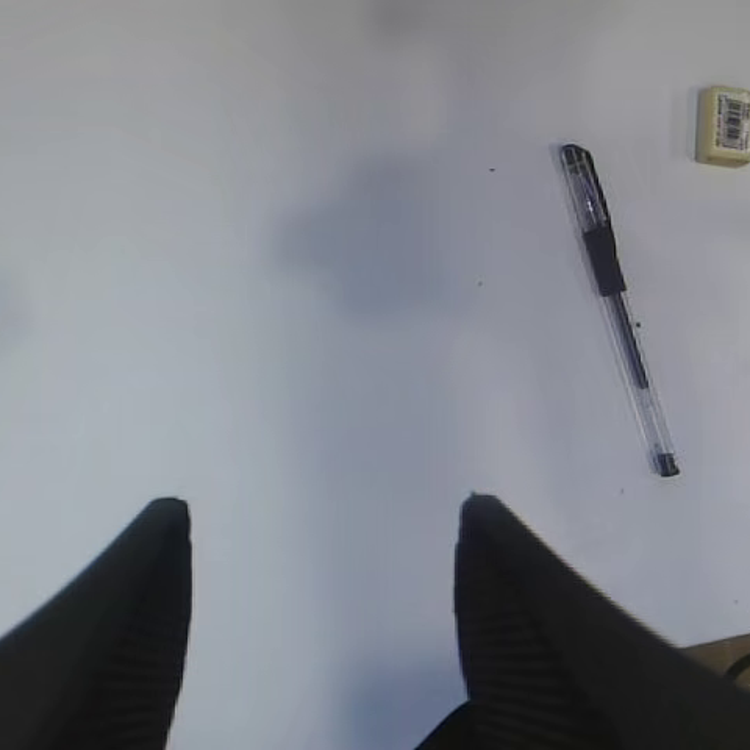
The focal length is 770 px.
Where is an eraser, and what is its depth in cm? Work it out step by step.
Position in the image: (724, 124)
Opposite edges: (724, 166), (727, 87)
Span in the image = √((727 − 724)² + (166 − 87)²) = 79 px
True span ≈ 3.5 cm
Depth = focal length × true span / span in the image = 770 × 3.5 / 79 = 34.1 cm
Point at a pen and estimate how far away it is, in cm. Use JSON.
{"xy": [614, 307], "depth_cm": 34.3}
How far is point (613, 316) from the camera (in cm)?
34.4
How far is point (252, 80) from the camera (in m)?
0.32
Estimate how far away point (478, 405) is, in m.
0.33
